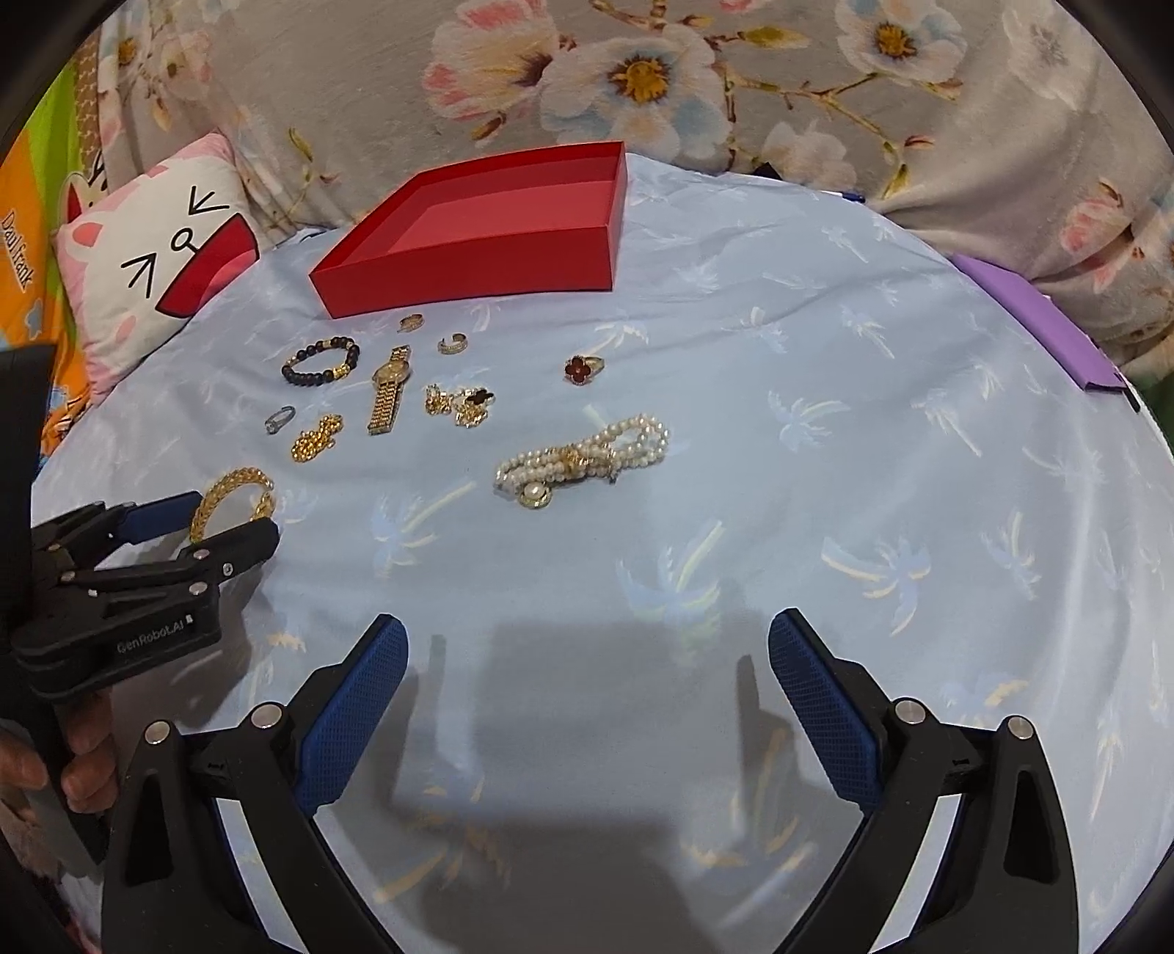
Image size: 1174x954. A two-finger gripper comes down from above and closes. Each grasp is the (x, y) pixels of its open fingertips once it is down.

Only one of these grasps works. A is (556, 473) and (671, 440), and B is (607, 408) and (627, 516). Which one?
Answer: B

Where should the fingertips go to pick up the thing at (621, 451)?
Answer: [[577, 433], [590, 497]]

